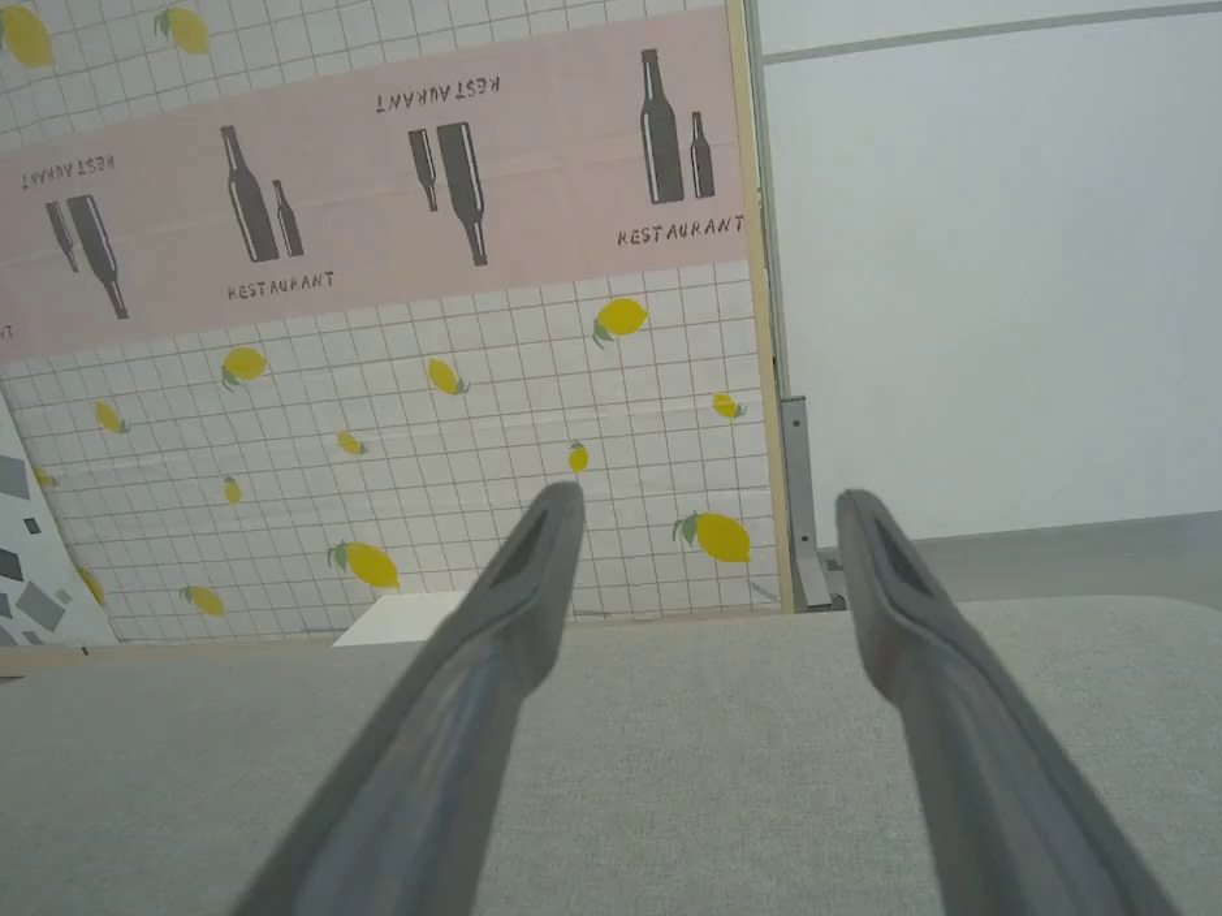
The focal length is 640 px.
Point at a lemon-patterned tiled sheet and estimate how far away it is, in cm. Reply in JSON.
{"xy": [297, 462], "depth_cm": 102.8}
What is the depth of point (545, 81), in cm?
83.4
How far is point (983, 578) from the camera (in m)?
1.149
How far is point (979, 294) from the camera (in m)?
1.048
